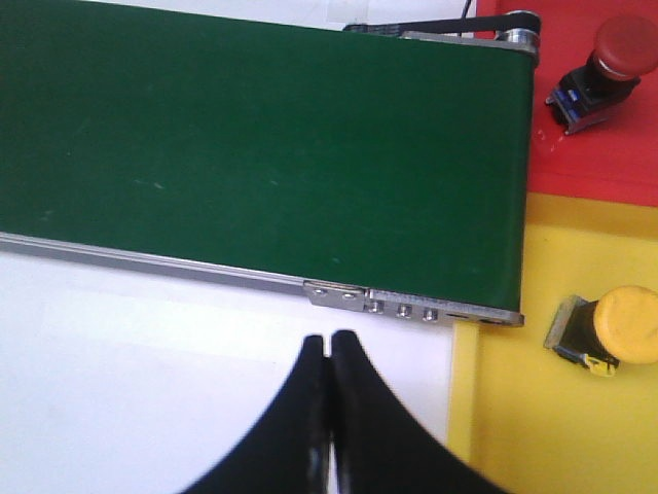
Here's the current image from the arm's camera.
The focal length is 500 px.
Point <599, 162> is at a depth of 34.6 centimetres.
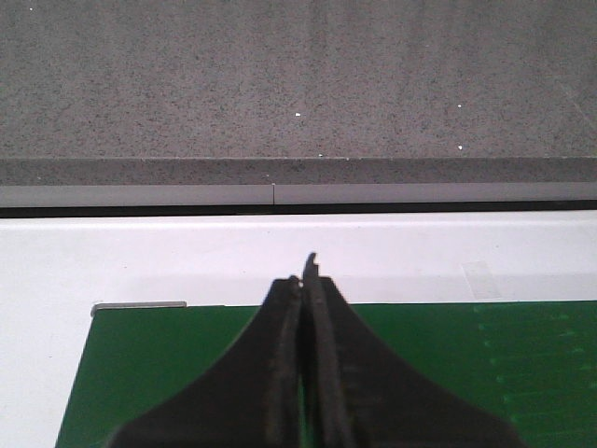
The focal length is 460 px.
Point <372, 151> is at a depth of 50.1 centimetres.
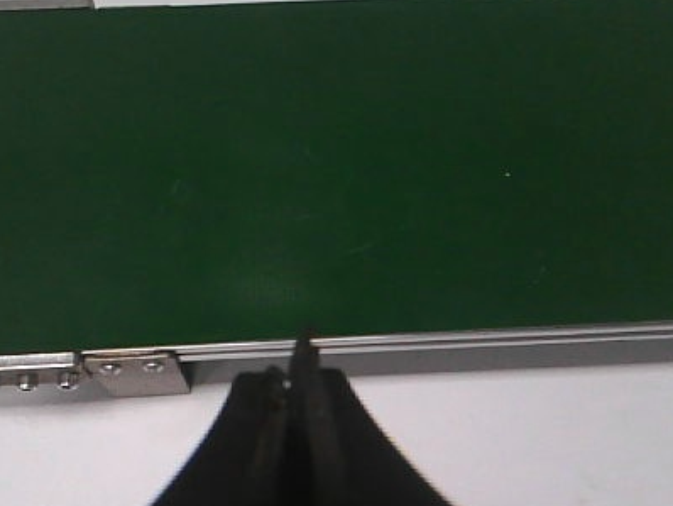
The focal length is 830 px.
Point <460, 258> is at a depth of 31.6 centimetres.
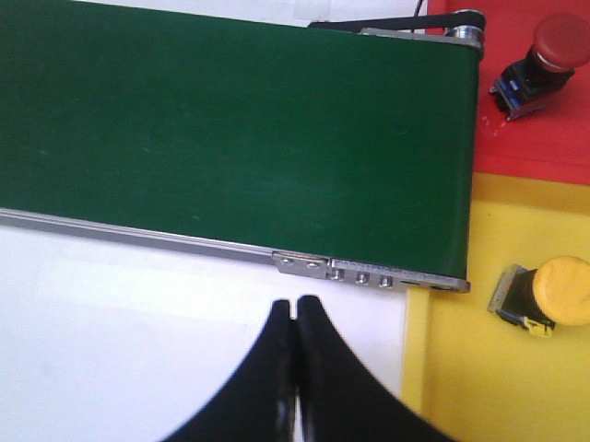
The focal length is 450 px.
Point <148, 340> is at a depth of 31.9 centimetres.
